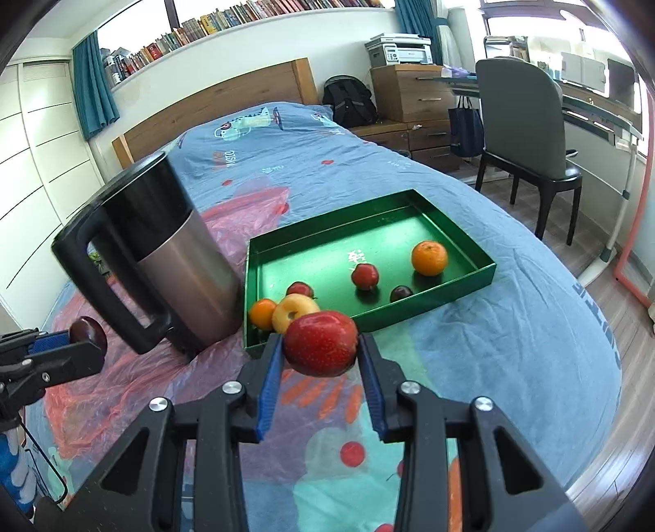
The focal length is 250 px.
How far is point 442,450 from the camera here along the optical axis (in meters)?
0.048

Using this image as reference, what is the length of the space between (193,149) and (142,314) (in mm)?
1009

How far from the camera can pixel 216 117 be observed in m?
1.390

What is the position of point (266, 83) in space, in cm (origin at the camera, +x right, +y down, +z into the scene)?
(-36.3, -129.8, 132.8)

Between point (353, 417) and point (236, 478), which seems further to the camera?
point (353, 417)

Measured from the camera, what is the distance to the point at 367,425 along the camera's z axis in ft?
0.613

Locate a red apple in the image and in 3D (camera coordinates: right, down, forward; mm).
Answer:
(321, 343), at (1, 29, 103)

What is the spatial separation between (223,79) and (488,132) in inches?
65.10

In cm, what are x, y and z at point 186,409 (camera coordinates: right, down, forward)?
(-4.5, 4.6, 6.8)

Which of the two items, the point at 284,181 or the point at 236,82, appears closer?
the point at 284,181

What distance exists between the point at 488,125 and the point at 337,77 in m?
1.166

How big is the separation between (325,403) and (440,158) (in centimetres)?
187.2

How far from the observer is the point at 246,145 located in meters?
1.102

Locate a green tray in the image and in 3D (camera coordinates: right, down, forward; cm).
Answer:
[483,272], at (18.6, -0.2, 24.4)

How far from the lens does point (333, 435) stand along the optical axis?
0.185 m

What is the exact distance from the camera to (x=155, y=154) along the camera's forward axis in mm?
211

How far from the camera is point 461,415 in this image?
0.063 m

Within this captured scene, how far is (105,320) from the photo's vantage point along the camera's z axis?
16.5 centimetres

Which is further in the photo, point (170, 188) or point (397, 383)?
point (170, 188)
